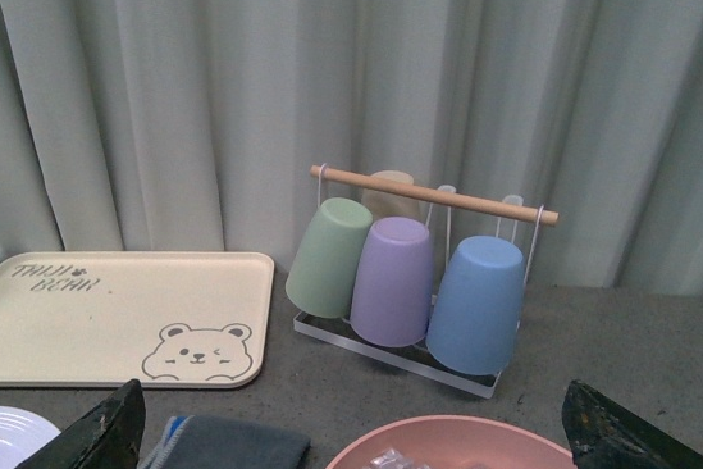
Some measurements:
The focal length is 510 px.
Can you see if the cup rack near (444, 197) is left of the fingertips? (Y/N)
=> N
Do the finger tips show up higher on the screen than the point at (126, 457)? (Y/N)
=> Y
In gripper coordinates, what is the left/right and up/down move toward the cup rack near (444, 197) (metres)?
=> right 0.134, down 0.116
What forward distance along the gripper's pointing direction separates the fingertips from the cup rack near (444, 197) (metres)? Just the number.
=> 0.408
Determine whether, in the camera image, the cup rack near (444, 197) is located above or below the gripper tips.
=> above
